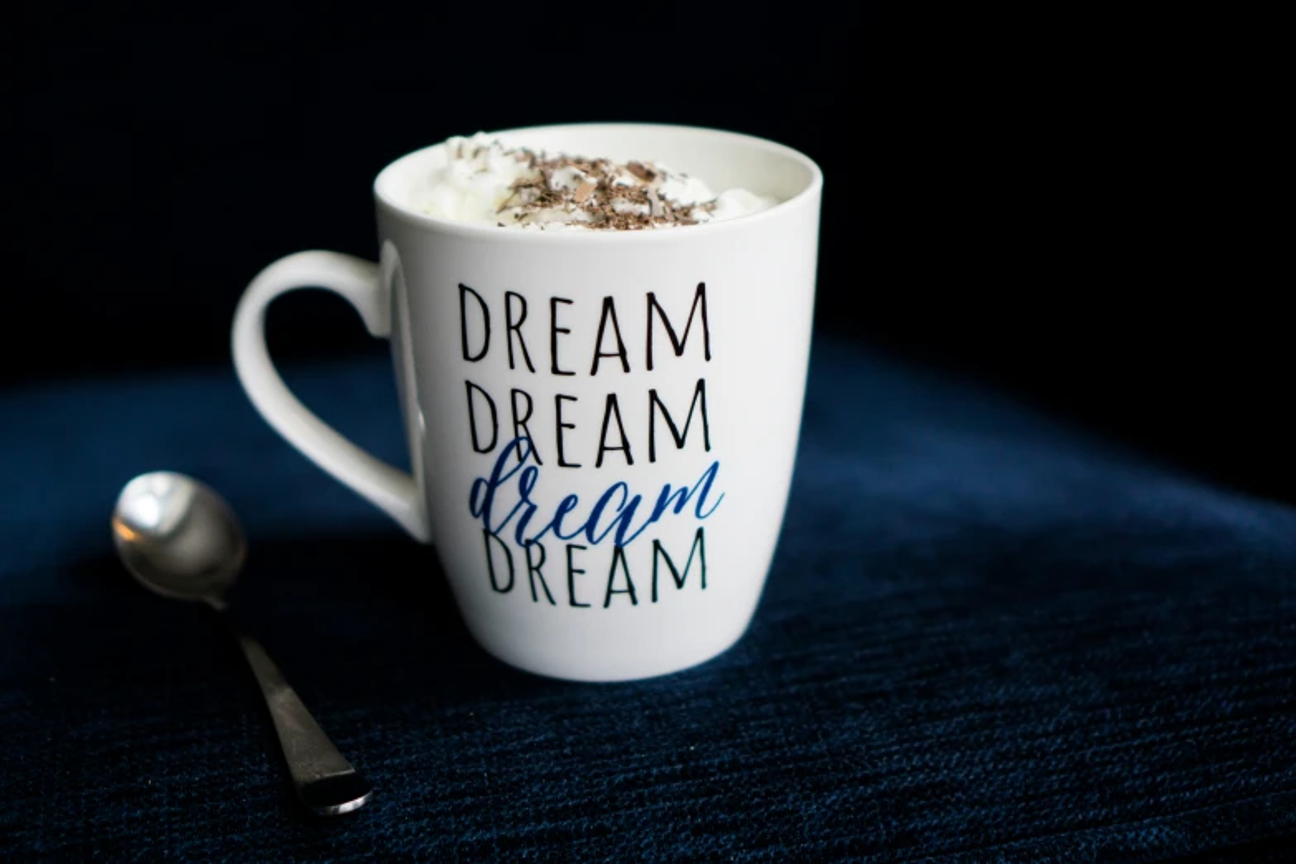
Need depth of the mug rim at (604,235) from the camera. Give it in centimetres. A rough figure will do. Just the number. 34
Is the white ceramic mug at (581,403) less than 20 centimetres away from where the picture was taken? No
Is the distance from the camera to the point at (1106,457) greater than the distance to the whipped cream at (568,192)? Yes
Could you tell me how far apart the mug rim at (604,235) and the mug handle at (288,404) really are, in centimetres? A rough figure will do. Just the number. 9
